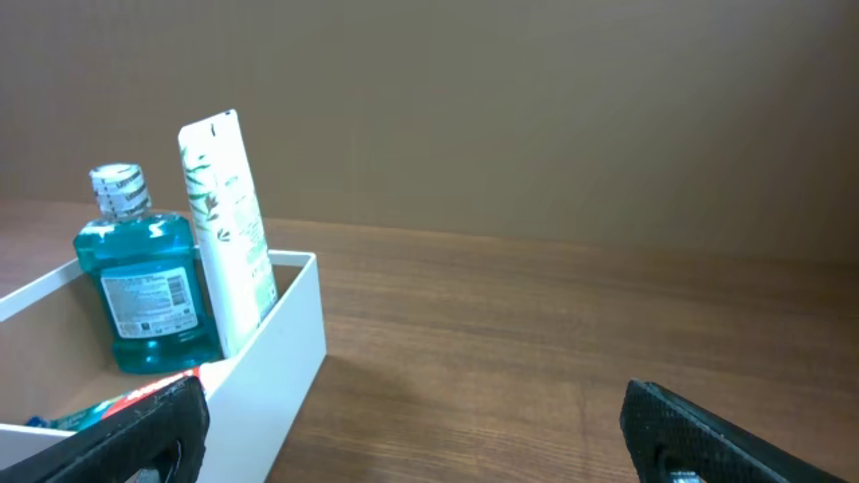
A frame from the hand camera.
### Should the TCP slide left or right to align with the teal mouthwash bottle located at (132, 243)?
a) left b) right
a

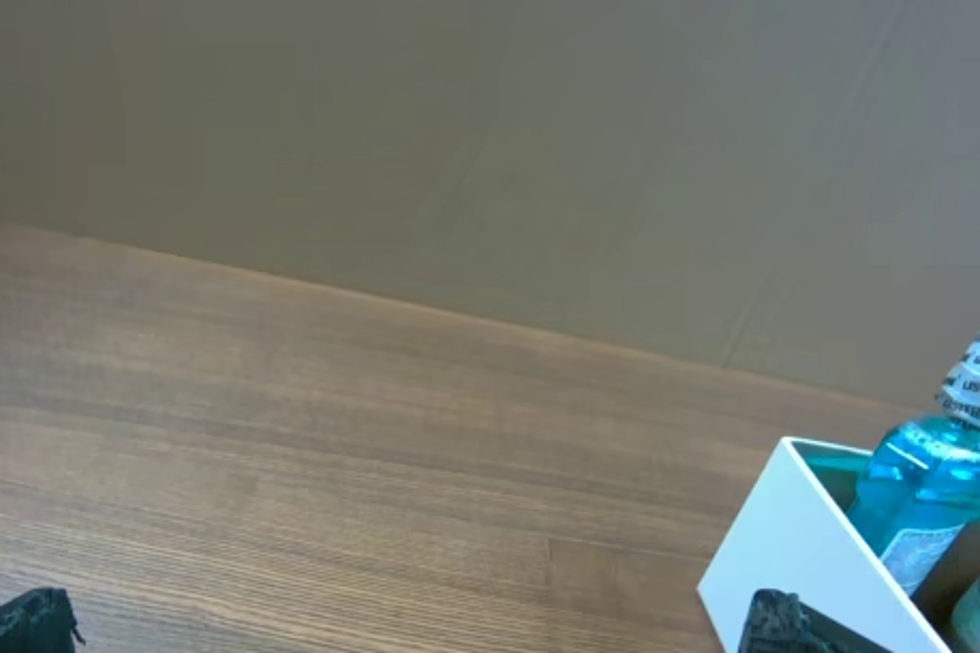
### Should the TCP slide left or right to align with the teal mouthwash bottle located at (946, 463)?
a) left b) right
b

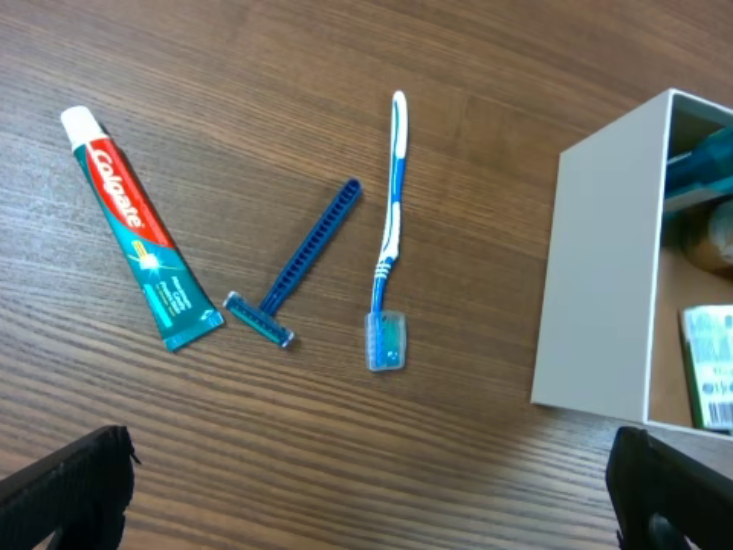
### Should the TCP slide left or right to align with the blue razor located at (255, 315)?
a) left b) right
a

